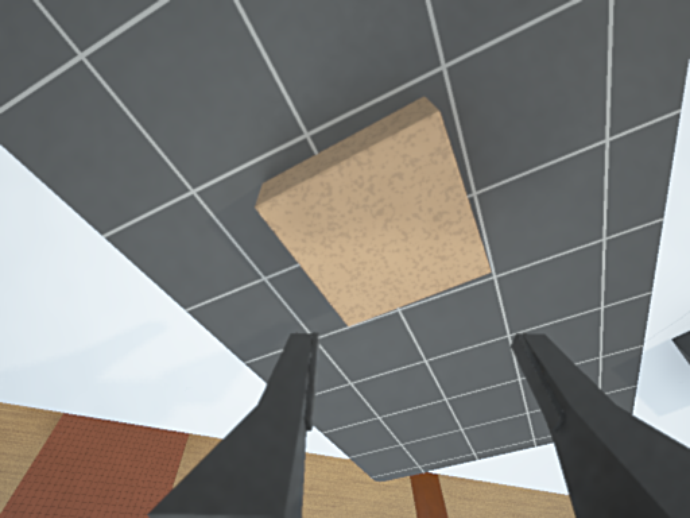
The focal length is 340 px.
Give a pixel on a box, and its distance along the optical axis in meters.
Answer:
(379, 216), 0.130 meters

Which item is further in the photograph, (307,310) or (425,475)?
(425,475)

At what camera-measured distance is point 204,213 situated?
0.495 feet

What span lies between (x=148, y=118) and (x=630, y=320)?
0.28 metres

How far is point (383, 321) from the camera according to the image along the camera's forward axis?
20.0 cm

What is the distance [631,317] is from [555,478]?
0.27 metres

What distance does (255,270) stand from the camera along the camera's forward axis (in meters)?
0.17

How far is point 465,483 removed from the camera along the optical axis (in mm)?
2336

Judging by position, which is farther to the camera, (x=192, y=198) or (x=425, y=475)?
(x=425, y=475)

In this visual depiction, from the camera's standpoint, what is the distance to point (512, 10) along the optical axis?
11.1 cm

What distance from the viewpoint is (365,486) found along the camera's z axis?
2.28 metres

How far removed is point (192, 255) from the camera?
0.16 m

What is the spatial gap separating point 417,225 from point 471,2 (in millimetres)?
75

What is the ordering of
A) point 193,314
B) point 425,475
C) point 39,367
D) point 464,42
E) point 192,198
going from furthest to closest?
point 425,475 > point 39,367 > point 193,314 > point 192,198 > point 464,42

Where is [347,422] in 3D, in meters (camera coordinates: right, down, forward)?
(0.002, 0.133, 0.273)

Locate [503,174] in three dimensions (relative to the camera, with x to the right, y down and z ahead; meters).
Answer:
(0.069, -0.037, 0.146)

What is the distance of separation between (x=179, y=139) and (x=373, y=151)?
0.251 ft

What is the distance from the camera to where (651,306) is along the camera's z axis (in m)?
0.20
